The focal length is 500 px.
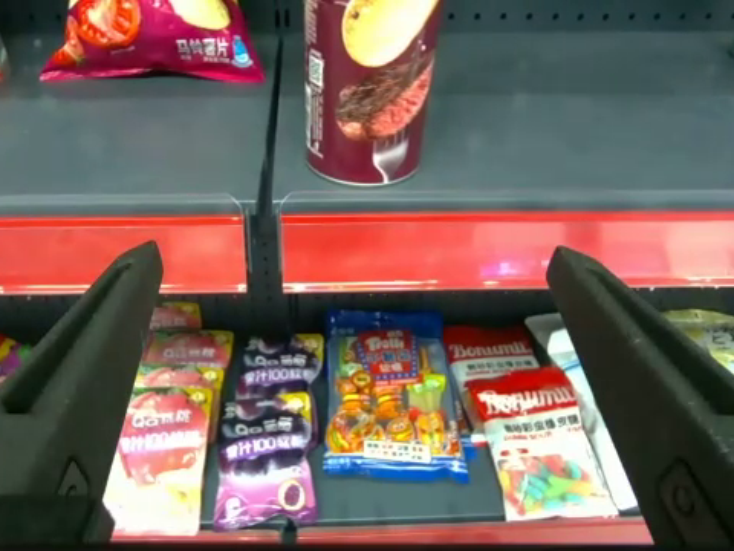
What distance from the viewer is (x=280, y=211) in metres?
0.248

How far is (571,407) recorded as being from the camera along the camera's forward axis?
60.6 centimetres

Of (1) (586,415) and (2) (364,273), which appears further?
(1) (586,415)

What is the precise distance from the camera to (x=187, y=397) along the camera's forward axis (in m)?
0.580

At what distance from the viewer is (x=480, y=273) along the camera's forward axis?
0.861 ft

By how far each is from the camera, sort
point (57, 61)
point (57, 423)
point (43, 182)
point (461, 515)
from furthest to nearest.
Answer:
point (461, 515) → point (57, 61) → point (43, 182) → point (57, 423)

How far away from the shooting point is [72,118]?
1.030 feet

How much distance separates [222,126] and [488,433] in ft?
1.520

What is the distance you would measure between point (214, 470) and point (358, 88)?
472mm

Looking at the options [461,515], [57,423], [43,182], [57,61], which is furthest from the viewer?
[461,515]

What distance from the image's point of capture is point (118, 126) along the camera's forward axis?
0.308 metres

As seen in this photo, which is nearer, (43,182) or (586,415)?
(43,182)

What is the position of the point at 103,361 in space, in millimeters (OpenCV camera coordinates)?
(-48, 16, 87)

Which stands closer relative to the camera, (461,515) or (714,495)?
(714,495)

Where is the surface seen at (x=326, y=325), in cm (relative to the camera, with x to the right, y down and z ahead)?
(-5.6, 6.9, 67.9)

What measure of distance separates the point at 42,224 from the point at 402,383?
470 millimetres

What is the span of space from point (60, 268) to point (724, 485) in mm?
271

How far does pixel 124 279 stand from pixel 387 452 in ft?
1.648

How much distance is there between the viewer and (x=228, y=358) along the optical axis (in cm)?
65.7

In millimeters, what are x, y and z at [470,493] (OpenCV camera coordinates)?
(114, 244, 564)

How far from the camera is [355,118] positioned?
24.4 cm

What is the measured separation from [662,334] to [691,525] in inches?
1.29

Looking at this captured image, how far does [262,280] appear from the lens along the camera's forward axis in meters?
0.261
